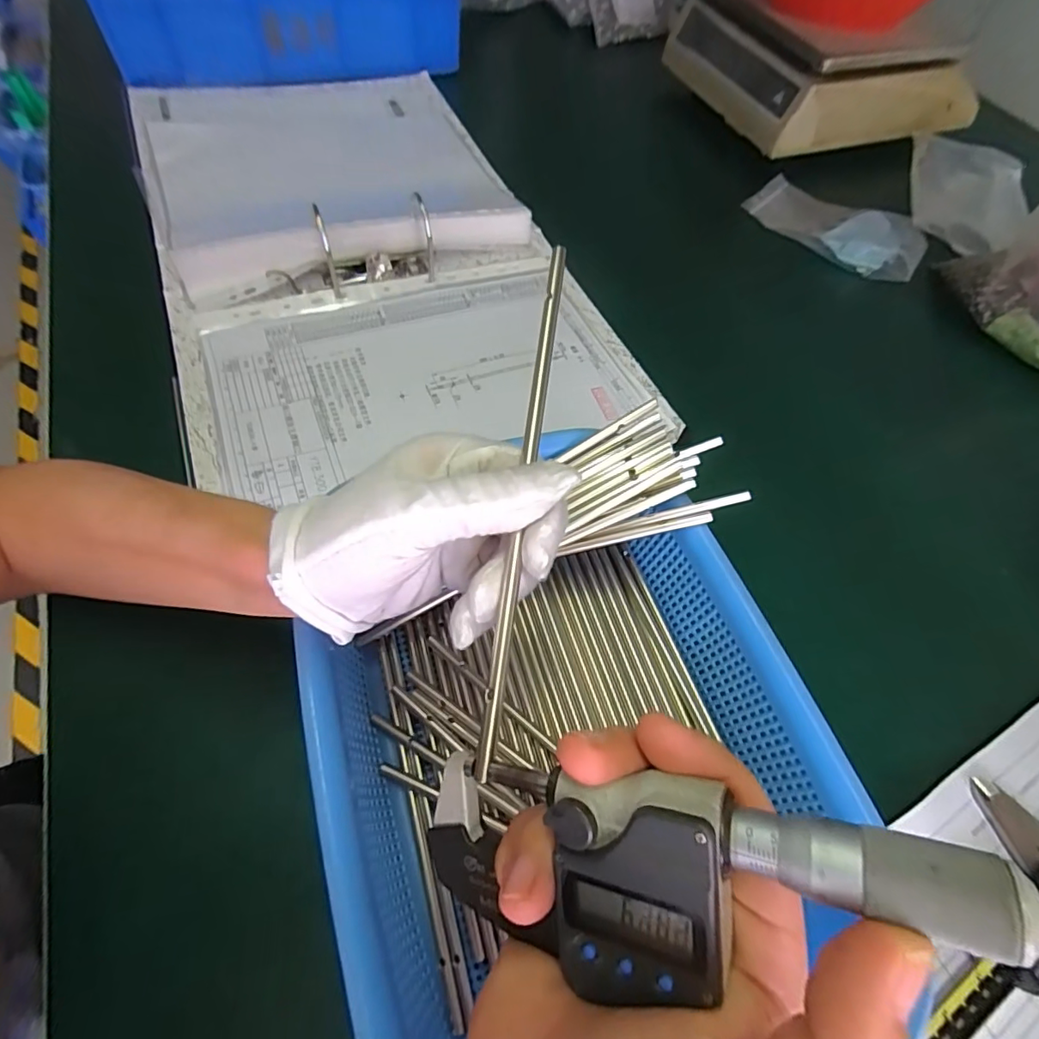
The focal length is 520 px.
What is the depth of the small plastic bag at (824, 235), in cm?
55.9
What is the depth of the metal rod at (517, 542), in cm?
18.6
